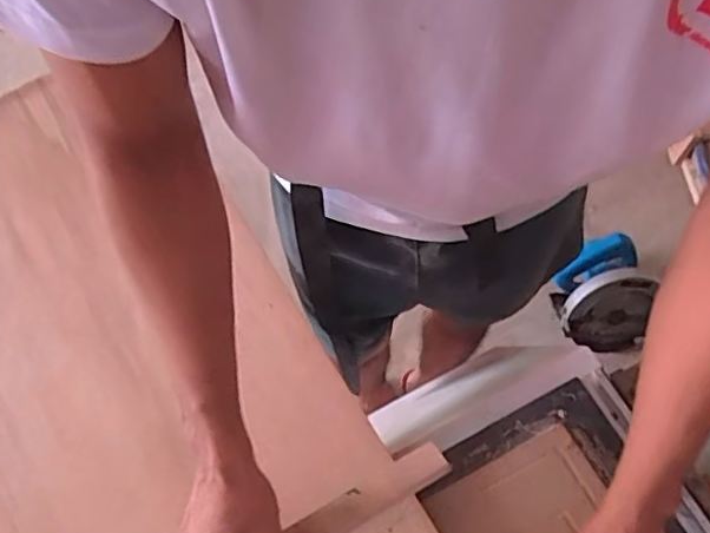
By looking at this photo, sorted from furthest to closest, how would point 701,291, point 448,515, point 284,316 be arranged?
1. point 284,316
2. point 448,515
3. point 701,291

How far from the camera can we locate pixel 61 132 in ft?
2.800

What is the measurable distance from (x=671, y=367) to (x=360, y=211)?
30.1cm

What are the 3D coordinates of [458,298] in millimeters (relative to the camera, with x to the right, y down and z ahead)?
(116, 42, 743)

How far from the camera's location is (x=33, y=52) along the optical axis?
1966mm

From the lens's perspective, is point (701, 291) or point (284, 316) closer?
point (701, 291)

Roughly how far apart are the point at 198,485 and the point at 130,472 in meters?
0.196

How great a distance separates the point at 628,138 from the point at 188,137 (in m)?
0.265

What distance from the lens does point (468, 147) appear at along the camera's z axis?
376mm

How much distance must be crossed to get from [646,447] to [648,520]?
0.064 meters

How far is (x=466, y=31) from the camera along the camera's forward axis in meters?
0.286

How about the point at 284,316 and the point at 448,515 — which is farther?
the point at 284,316

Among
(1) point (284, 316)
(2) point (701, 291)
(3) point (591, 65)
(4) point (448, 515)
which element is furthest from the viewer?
(1) point (284, 316)

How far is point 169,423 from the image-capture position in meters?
0.677

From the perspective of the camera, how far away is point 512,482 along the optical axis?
633 mm

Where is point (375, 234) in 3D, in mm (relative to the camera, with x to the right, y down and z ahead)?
(21, -25, 656)

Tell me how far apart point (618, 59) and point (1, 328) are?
0.675 meters

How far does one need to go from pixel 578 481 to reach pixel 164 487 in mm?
415

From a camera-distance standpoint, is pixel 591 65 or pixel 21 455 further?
pixel 21 455

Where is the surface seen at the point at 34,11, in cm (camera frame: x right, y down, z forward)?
(-14.0, -10.7, 31.9)

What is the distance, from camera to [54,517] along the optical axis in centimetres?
62.9

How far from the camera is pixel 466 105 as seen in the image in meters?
0.337

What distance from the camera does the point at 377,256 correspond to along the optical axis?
2.243 ft
